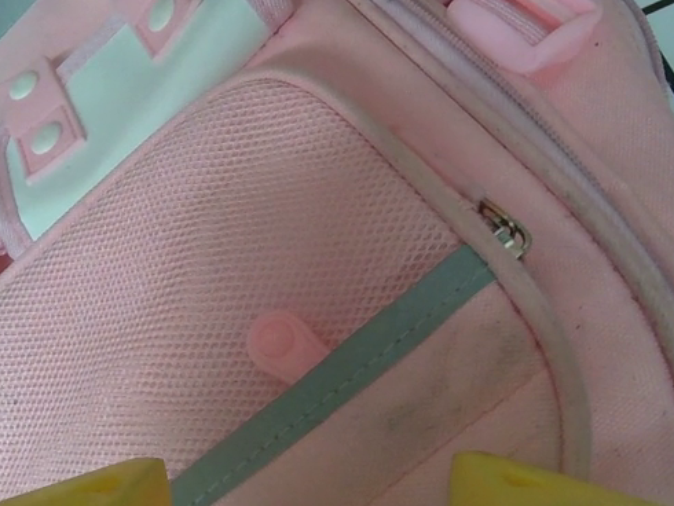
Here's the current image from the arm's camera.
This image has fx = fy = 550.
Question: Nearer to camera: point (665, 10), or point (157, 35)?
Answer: Point (157, 35) is nearer the lens.

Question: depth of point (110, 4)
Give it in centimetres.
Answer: It's 19.5cm away.

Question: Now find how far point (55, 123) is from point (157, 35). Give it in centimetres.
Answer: Approximately 4.8cm.

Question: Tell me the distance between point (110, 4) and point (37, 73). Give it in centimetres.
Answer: Roughly 3.8cm.

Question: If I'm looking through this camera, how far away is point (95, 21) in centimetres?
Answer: Depth: 19.7cm.

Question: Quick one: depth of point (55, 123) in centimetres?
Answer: Maybe 18.4cm.

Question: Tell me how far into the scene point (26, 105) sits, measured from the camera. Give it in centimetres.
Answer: It's roughly 19.4cm from the lens.

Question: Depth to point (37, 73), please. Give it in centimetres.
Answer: Maybe 19.9cm.

